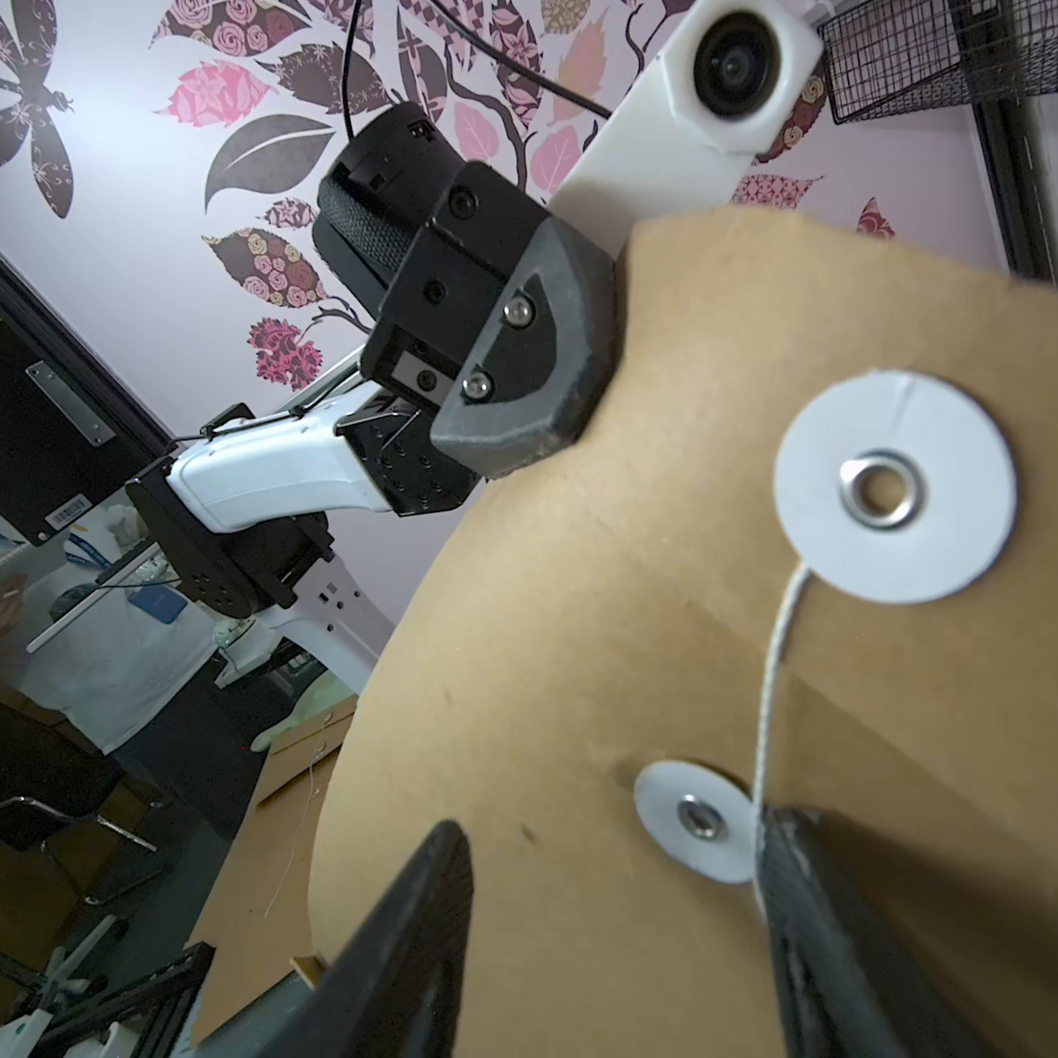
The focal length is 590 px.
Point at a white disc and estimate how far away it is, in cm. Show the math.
Position in the image: (900, 420)
Edge pixels: (895, 372), (895, 602)
Span in pixels = 602 - 372 = 230 px
Real span ≈ 2.6 cm
Distance = focal length · real span / span in pixels = 590 · 2.6 / 230 = 6.7 cm
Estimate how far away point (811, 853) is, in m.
0.080
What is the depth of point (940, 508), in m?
0.068
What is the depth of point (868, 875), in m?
0.080
